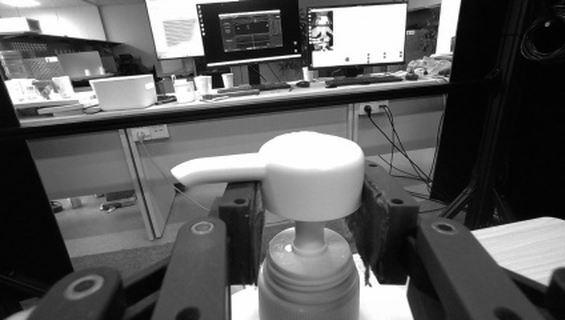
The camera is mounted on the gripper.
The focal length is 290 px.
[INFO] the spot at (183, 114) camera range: 98.0 cm
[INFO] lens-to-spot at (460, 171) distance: 139.1 cm
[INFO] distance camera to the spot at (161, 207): 172.5 cm
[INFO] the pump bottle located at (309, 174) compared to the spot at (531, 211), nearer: the pump bottle located at (309, 174)
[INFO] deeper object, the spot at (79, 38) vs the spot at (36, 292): the spot at (79, 38)
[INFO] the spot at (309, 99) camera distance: 106.8 cm
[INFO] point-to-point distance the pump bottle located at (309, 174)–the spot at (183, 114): 97.5 cm
